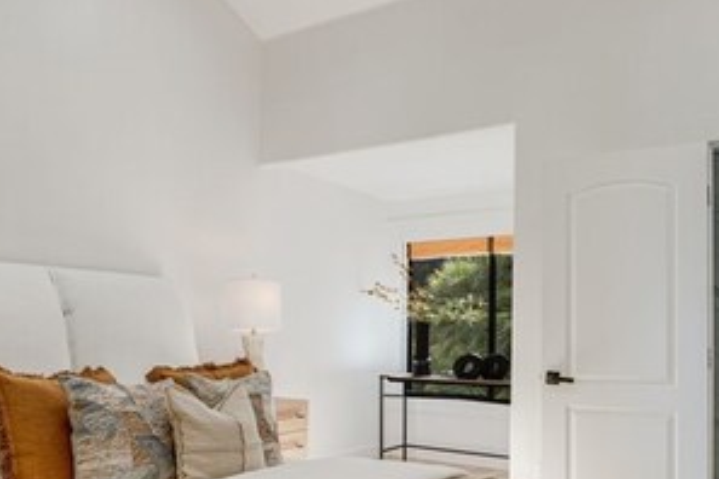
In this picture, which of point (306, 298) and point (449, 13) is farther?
point (306, 298)

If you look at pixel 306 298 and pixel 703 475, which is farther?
pixel 306 298

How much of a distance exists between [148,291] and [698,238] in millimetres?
2676

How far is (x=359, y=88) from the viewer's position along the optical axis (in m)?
4.54

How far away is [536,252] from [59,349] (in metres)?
2.37

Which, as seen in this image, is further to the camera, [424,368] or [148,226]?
[424,368]

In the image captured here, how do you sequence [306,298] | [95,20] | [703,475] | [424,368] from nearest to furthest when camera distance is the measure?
1. [703,475]
2. [95,20]
3. [306,298]
4. [424,368]

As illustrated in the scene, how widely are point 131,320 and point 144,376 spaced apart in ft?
0.94

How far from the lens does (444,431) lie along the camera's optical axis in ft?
19.3

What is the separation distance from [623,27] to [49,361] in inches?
122

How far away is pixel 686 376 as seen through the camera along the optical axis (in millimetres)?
3261

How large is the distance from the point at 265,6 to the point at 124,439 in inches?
126

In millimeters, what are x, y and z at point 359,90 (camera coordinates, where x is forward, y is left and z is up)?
(4539, 11, 876)

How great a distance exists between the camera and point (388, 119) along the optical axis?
441 cm

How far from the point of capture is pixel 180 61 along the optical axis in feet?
14.4

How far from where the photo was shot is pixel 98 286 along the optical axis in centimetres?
348

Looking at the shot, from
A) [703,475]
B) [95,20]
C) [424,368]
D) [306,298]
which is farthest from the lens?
[424,368]

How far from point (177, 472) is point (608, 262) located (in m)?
2.25

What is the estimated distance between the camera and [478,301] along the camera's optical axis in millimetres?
6243

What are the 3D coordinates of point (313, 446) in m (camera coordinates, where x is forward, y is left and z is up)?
(5.27, 0.35, -1.57)

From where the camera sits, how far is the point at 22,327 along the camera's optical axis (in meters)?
2.99

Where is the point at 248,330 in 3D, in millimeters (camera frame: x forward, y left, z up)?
(4143, 656, -542)

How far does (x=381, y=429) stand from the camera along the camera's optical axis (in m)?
6.15
